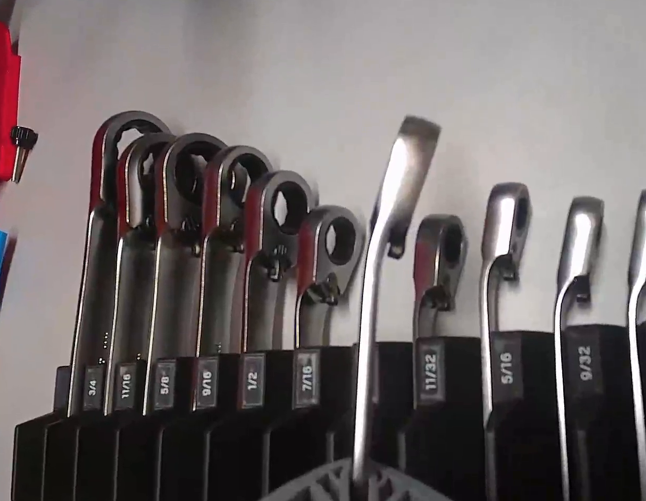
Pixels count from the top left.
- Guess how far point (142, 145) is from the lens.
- From where the picture was taken, point (142, 145) is about 19.4 cm away.
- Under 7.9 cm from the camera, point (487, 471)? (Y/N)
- N
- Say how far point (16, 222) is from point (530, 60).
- Measured point to point, point (16, 222) and point (530, 60) are 27.3 cm apart.
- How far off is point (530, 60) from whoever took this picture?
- From where the picture was taken, point (530, 60) is about 16.5 cm away.
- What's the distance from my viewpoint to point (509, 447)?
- Point (509, 447) has a depth from the camera of 10.9 cm.
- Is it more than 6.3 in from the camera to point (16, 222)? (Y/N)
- Y
